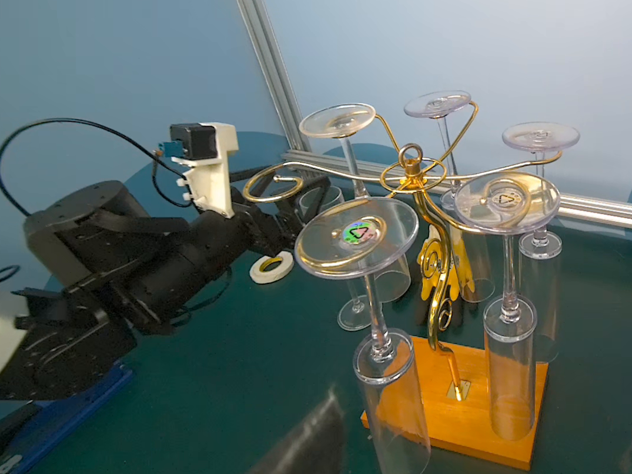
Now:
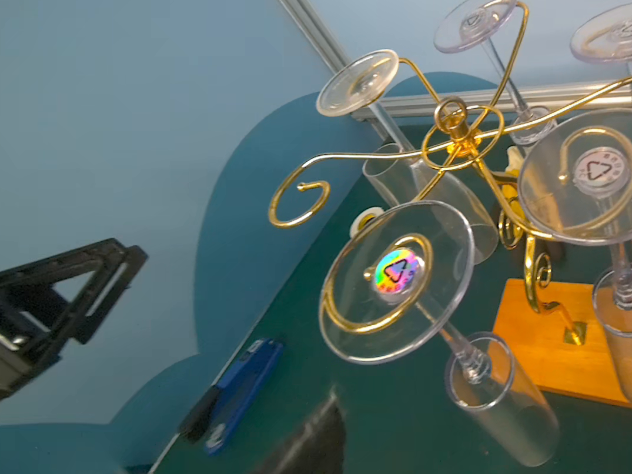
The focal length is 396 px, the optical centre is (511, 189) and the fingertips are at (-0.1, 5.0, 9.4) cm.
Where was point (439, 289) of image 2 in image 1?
[388, 247]
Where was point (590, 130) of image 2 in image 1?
[505, 180]
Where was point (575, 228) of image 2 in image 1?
[483, 221]
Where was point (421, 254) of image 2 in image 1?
[378, 227]
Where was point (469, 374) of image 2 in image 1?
[375, 353]
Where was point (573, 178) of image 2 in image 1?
[489, 201]
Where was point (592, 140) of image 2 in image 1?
[505, 185]
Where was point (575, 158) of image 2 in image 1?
[492, 191]
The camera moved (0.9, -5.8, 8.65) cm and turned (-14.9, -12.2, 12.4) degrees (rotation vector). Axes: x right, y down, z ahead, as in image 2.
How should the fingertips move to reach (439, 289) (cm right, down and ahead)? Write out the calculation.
In image 1: (388, 247)
Lens distortion: small
Corrected for the turn = (388, 247) rotated by (14.9, 12.2, -12.4) degrees = (480, 159)
Parallax in y = 159 - 289 = -130 px
Pixels from centre = 159 - 189 = -30 px
Depth = (focal length · move down - pixels from centre · move ahead) / parallax = (396 · (-5.8) - (-30) · 8.65) / (-130) = (-2296.8 - (-259.5)) / (-130) = -2037.3 / (-130) = 15.7 cm
Right of the camera ≈ -2.9 cm
Down from the camera ≈ 3.7 cm
Offset = (right, down, depth) - fingertips = (-2.9, 3.7, 15.7) - (-0.1, 5.0, 9.4) = (-2.8, -1.3, 6.3) cm
Between the fingers? no
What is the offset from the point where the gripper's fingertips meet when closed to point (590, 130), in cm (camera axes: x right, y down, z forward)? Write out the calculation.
In image 1: (505, 180)
Lens distortion: small
Corrected for the turn = (505, 180) rotated by (14.9, 12.2, -12.4) degrees = (578, 65)
Parallax in y = 65 - 130 = -65 px
Pixels from centre = 65 - 189 = -124 px
Depth = (focal length · move down - pixels from centre · move ahead) / parallax = (396 · (-5.8) - (-124) · 8.65) / (-65) = (-2296.8 - (-1072.6)) / (-65) = -1224.2 / (-65) = 18.8 cm
Right of the camera ≈ 3.7 cm
Down from the camera ≈ -2.6 cm
Offset = (right, down, depth) - fingertips = (3.7, -2.6, 18.8) - (-0.1, 5.0, 9.4) = (3.8, -7.6, 9.4) cm
Between the fingers? no
